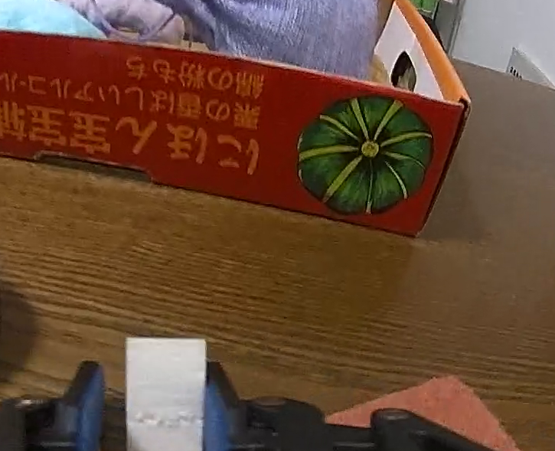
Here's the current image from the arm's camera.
camera-to-lavender drawstring bag at x=265, y=11 distance ... 0.241m
camera-to-brown wooden desk at x=302, y=292 distance ... 0.225m
camera-to-small white foam block at x=165, y=409 distance ... 0.122m
camera-to-open red cardboard box at x=149, y=141 distance ... 0.250m
